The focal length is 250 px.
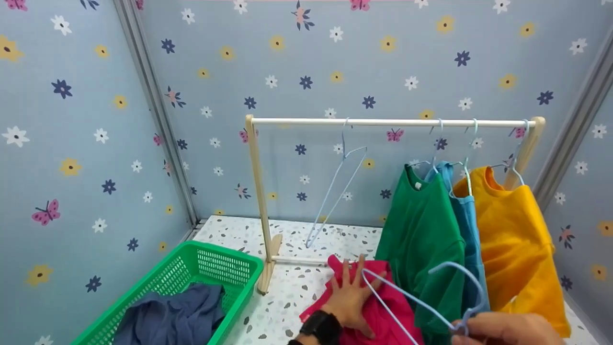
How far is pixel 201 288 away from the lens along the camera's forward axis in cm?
65.9

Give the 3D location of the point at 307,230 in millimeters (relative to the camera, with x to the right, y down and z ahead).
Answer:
(-24, 196, 907)

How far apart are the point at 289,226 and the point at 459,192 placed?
0.57 m

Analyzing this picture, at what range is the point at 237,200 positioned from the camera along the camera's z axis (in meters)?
0.96

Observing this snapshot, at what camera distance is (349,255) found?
80.6cm

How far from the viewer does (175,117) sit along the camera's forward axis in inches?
31.97

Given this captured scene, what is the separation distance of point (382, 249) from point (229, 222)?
568mm

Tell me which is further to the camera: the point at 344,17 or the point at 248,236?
the point at 248,236

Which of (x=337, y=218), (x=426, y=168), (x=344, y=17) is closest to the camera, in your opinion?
(x=344, y=17)

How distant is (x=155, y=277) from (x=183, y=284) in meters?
0.09

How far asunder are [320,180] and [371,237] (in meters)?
0.27

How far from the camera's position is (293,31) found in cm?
67.3

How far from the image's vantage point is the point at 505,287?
463 mm

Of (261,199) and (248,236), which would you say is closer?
(261,199)

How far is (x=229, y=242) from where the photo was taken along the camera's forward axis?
0.86 m

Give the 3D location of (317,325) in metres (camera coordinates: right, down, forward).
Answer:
(0.008, 0.270, 0.456)

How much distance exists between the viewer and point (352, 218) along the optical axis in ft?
3.03

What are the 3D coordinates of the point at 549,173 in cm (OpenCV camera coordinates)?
(71.3, -0.8, 76.2)

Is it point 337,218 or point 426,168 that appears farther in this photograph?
point 337,218

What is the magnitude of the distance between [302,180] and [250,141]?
0.34 m

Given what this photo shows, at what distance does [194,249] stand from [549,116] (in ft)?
3.51

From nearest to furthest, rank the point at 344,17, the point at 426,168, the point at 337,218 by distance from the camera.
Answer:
the point at 344,17
the point at 426,168
the point at 337,218

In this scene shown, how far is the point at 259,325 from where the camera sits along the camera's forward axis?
61.6cm
